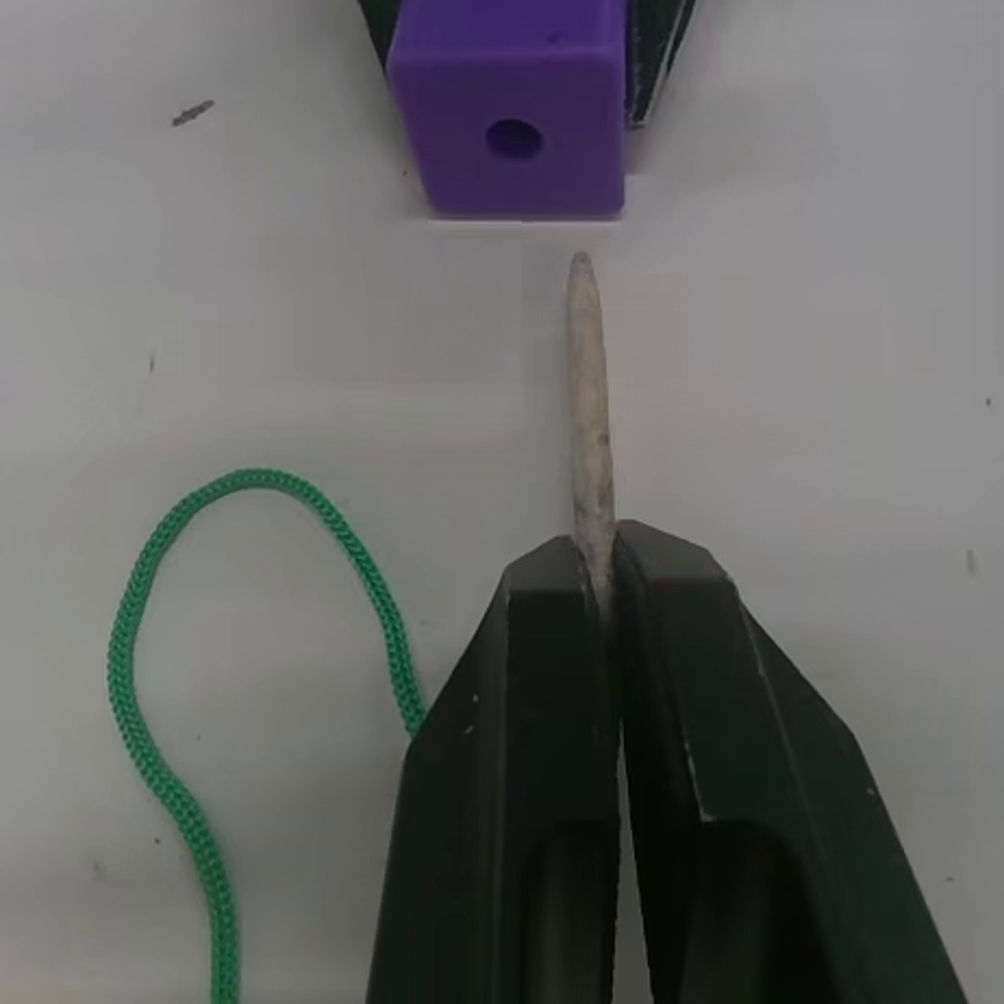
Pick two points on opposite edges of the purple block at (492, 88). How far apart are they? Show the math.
Physical span ~ 2.9 cm
Opposite edges: (389, 87), (624, 91)
Apparent span = sqrt((624 - 389)**2 + (91 - 87)**2) = 235 px
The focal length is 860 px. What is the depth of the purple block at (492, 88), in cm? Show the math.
Depth = focal length * physical span / apparent span = 860 * 2.9 / 235 = 10.6 cm
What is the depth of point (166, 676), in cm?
10.8
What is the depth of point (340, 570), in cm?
11.0
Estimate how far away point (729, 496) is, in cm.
10.6
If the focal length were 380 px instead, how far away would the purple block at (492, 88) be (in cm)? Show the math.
Depth = focal length * physical span / apparent span = 380 * 2.9 / 235 = 4.7 cm
